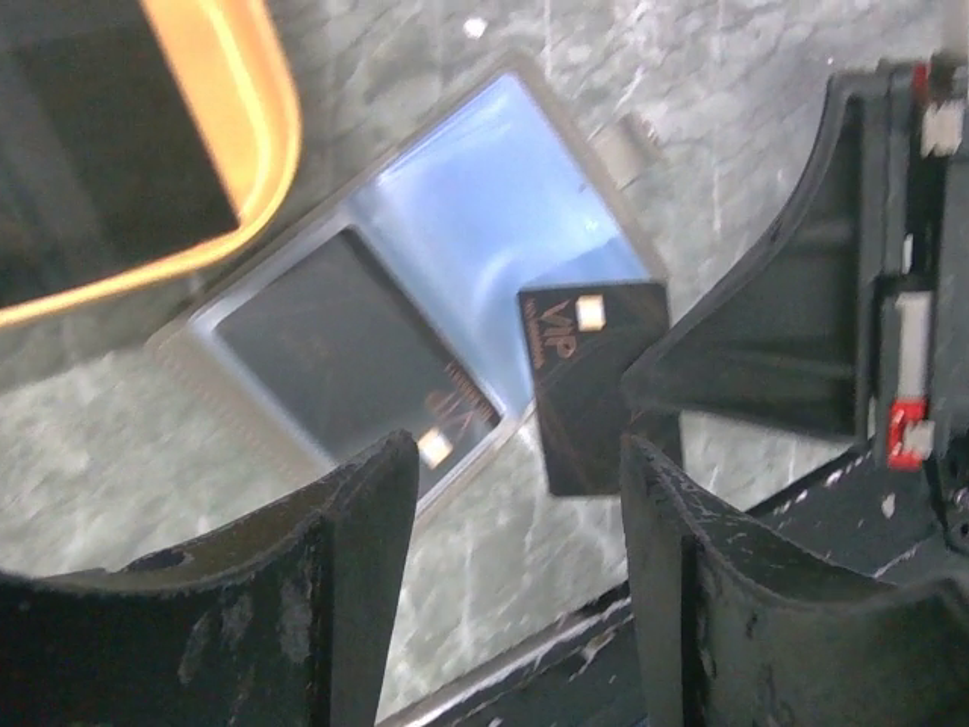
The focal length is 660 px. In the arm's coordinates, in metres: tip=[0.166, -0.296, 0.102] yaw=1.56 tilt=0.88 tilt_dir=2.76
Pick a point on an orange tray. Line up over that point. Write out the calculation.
Orange tray: at (218, 38)
Going straight down, the gripper lands at: (424, 394)
Offset right in the picture ~ -0.063 m
Offset up in the picture ~ 0.110 m
Picture right, in the arm's axes = (cos(yaw), sin(yaw)) = (cos(1.56), sin(1.56)) = (0.011, 1.000)
Picture up, in the arm's axes = (-sin(yaw), cos(yaw)) = (-1.000, 0.011)
Move = offset right * picture right + offset up * picture up = -0.063 * (0.011, 1.000) + 0.110 * (-1.000, 0.011) = (-0.111, -0.062) m
Target = tip + move = (0.166, -0.296) + (-0.111, -0.062) = (0.055, -0.358) m
Length of the move = sqrt((-0.111)**2 + (-0.062)**2) = 0.127 m
Lined up before moving (within 0.02 m)? 0.127 >= 0.02, so no
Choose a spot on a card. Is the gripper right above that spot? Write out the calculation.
Card: at (592, 324)
Going straight down, the gripper lands at: (424, 394)
Offset right in the picture ~ 0.056 m
Offset up in the picture ~ 0.025 m
Picture right, in the arm's axes = (cos(yaw), sin(yaw)) = (cos(1.56), sin(1.56)) = (0.011, 1.000)
Picture up, in the arm's axes = (-sin(yaw), cos(yaw)) = (-1.000, 0.011)
Move = offset right * picture right + offset up * picture up = 0.056 * (0.011, 1.000) + 0.025 * (-1.000, 0.011) = (-0.024, 0.056) m
Target = tip + move = (0.166, -0.296) + (-0.024, 0.056) = (0.142, -0.240) m
Length of the move = sqrt((-0.024)**2 + 0.056**2) = 0.061 m
Lined up (within 0.02 m)? 0.061 >= 0.02, so no
